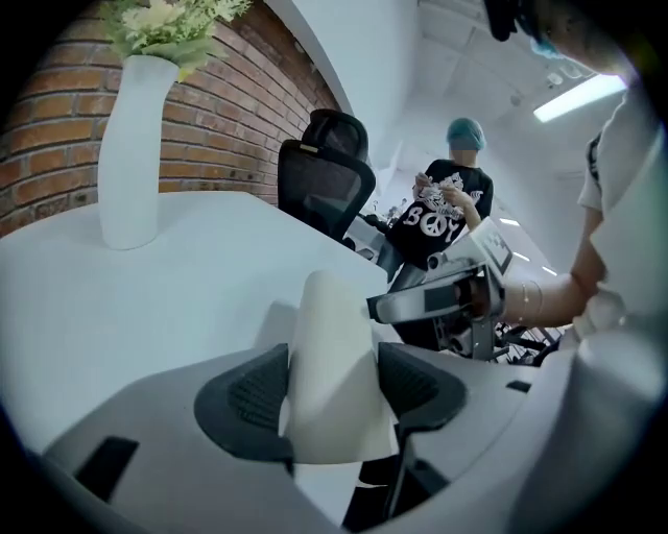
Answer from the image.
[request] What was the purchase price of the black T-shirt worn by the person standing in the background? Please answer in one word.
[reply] Unknown
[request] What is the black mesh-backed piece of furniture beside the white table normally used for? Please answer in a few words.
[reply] Sitting on
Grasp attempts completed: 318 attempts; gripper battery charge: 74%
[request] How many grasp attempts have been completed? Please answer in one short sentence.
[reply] A total of 318 grasp attempts have been completed.
[request] Determine the distance from the person located at 448,208 to the black office chair located at 324,184. Round it. Don't use digits.
[reply] Sixty-six centimetres
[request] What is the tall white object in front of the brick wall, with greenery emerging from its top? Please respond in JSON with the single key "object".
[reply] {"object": "vase"}
